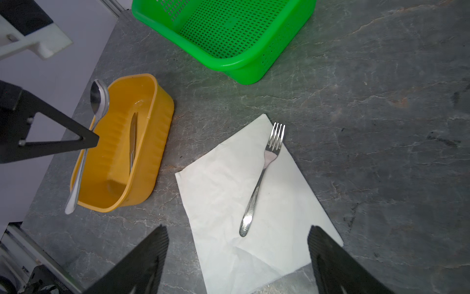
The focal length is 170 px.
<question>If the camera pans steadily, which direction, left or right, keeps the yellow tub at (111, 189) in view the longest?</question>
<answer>left</answer>
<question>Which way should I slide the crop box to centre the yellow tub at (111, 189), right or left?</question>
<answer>left</answer>
